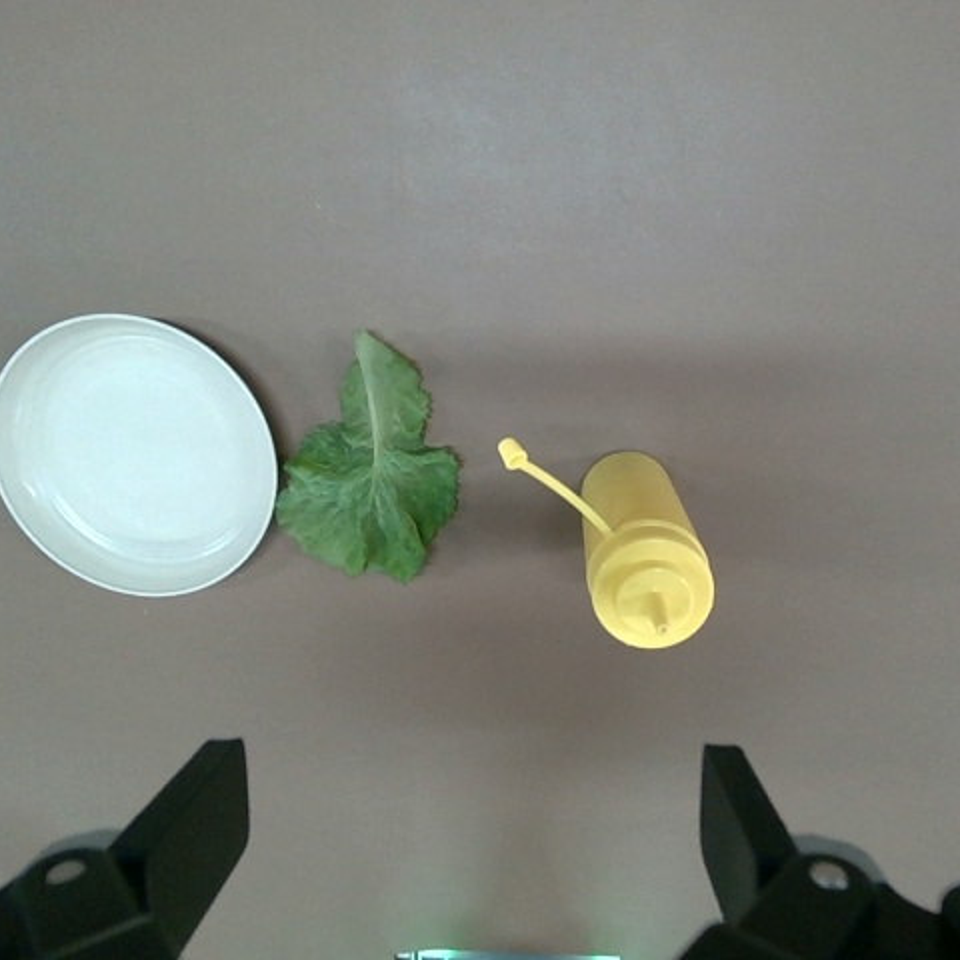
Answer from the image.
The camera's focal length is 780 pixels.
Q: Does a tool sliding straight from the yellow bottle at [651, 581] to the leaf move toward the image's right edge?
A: No
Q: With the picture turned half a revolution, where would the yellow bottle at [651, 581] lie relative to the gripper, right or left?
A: Left
